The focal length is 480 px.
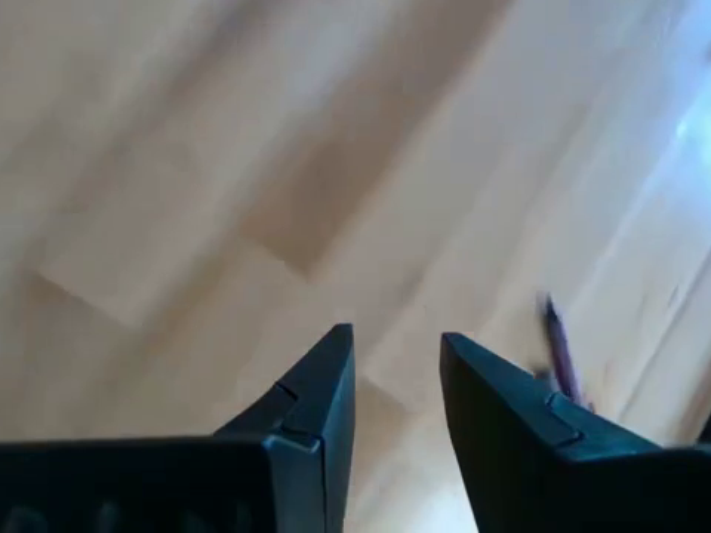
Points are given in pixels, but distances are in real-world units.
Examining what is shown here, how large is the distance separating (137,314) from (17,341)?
0.035 meters

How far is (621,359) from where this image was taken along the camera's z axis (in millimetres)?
290

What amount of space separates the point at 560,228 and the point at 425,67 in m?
0.113

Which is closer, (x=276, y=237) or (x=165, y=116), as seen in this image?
(x=165, y=116)

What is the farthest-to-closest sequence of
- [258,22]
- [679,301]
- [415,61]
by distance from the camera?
[679,301]
[415,61]
[258,22]

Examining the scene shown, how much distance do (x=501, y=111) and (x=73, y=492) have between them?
22.6 cm

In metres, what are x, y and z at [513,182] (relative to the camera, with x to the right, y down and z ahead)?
(0.077, -0.041, 0.232)

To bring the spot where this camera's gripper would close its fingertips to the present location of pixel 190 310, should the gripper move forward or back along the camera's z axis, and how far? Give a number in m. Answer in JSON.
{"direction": "forward", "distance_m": 0.065}

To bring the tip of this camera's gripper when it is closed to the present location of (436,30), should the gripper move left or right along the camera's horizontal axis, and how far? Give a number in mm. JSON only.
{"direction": "right", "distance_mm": 22}

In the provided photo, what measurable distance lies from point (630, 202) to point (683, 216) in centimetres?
5.6

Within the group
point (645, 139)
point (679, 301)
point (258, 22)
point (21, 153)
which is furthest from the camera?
point (679, 301)

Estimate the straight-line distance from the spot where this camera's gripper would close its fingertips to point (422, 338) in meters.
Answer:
0.115

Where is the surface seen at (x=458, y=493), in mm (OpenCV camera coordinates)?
(53, 117, 244)

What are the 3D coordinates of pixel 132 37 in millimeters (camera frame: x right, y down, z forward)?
(-71, -73, 154)

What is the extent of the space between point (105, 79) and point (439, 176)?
0.433ft

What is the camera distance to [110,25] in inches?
5.93

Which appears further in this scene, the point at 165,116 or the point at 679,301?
the point at 679,301

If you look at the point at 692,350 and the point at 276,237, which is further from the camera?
the point at 692,350

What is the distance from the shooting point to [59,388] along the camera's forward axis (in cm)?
15.8

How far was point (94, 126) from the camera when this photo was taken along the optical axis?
0.152m

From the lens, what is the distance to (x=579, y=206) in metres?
0.256

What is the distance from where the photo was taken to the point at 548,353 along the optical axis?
0.260m

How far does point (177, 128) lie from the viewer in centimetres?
16.3

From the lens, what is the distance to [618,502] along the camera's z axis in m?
0.046

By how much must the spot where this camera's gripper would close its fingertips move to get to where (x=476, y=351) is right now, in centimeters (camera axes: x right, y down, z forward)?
(1.1, -0.2, -1.6)

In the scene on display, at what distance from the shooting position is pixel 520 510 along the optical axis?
0.220ft

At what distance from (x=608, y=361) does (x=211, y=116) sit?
0.257m
